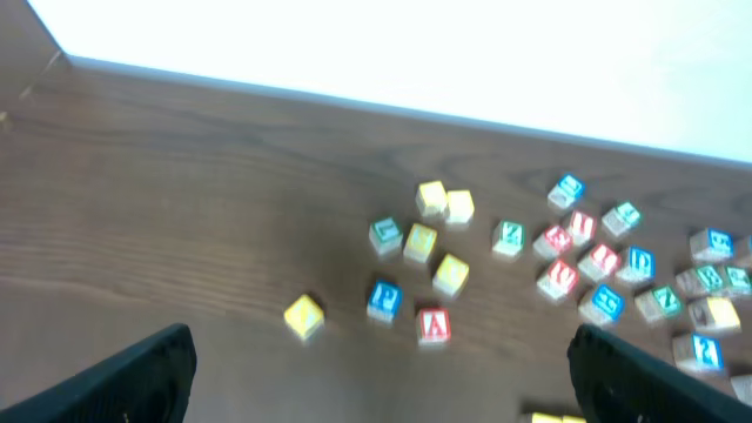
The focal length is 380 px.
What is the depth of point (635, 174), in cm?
56.9
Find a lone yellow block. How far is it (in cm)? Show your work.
Location: (303, 316)
Opposite edges: (291, 304), (316, 329)
Apparent size = √((316 − 291)² + (329 − 304)²) = 35 px
Actual size ≈ 3.6 cm
Distance from the camera = focal length × actual size / apparent size = 380 × 3.6 / 35 = 39.1 cm
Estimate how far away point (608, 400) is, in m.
0.082
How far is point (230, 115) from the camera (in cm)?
55.0
